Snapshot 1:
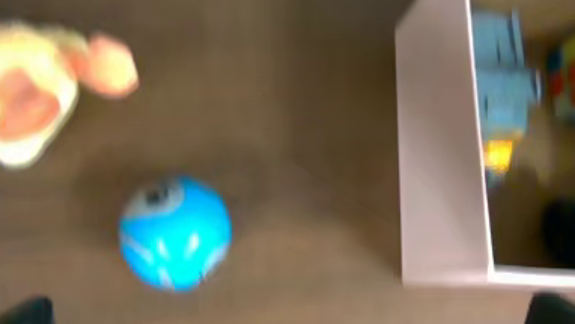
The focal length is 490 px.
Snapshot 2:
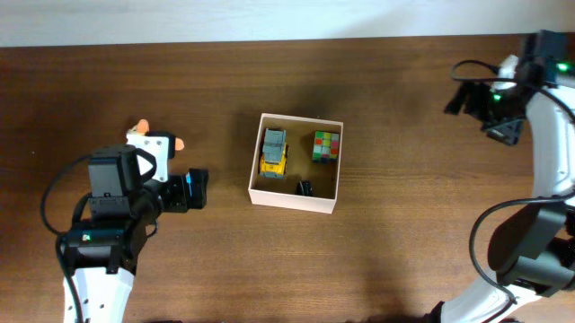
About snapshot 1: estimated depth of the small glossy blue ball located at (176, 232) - 0.243 m.
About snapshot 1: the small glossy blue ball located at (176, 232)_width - 0.058 m.
